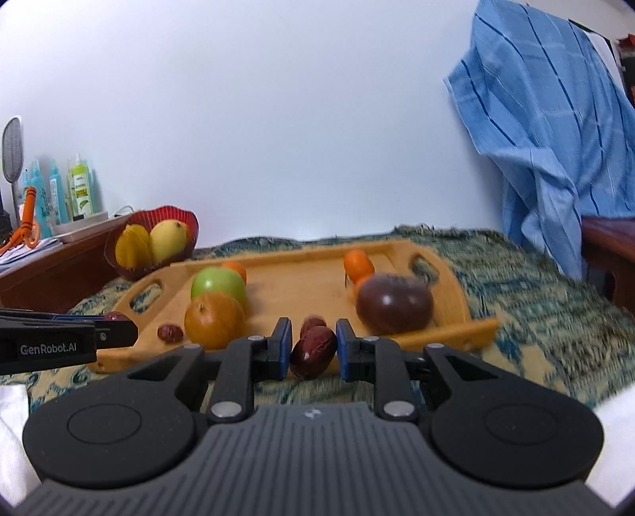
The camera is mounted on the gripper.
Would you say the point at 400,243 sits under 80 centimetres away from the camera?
Yes.
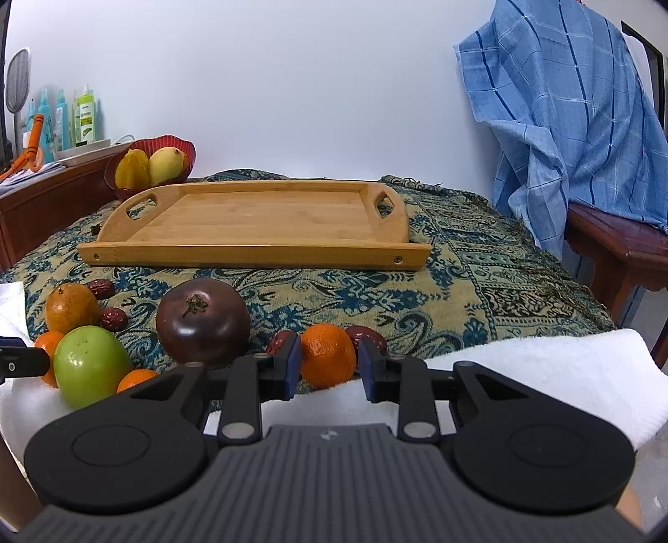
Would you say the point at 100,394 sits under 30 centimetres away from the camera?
Yes.
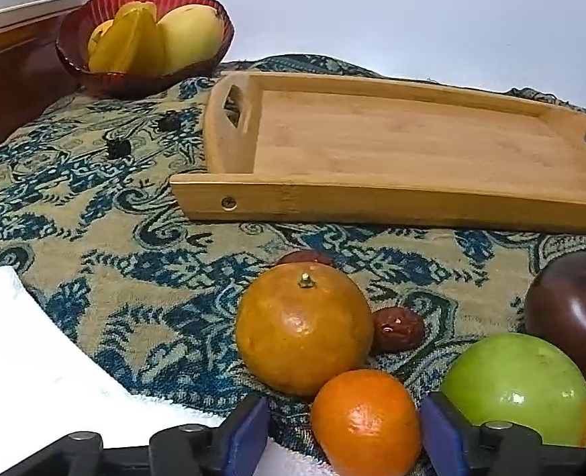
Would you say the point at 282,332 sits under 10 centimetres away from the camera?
No.
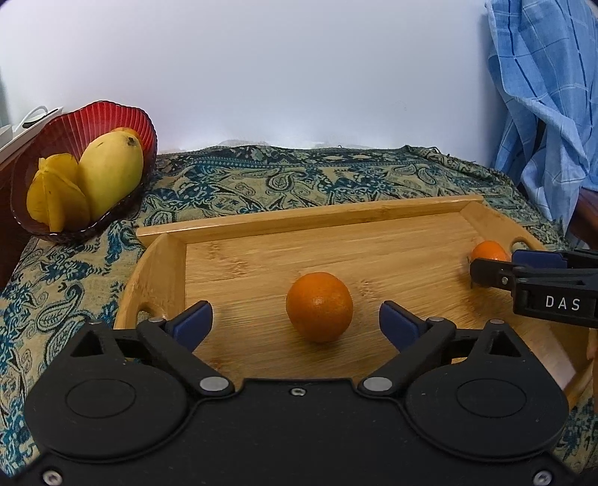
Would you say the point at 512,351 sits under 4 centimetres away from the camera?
No.
